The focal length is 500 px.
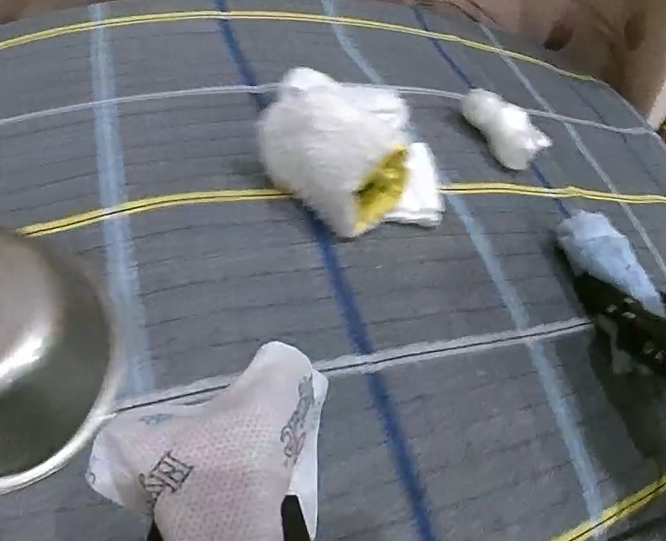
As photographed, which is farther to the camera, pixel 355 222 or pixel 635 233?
pixel 635 233

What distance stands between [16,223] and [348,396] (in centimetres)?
19.3

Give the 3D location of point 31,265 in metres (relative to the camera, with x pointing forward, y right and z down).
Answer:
(0.168, -0.116, -0.006)

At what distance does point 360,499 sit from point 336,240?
135mm

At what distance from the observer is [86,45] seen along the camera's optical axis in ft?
1.084

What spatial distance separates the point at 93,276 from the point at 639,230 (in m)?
0.425

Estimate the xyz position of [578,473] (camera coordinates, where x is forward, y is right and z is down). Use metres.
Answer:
(0.220, 0.134, 0.095)

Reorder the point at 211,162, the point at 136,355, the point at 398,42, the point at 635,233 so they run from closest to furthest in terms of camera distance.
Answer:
the point at 136,355 → the point at 211,162 → the point at 635,233 → the point at 398,42

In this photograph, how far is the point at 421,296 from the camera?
0.258 m

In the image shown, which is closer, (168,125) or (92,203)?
(92,203)

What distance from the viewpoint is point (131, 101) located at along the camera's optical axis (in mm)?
302

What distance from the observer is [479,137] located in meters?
0.374

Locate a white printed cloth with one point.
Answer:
(215, 445)

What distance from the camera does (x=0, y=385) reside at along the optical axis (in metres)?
0.140

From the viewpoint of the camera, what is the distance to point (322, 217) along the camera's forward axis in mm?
263

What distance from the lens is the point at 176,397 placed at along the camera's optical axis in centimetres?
19.0

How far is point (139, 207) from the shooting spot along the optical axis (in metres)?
0.247

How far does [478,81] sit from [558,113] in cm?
9.9
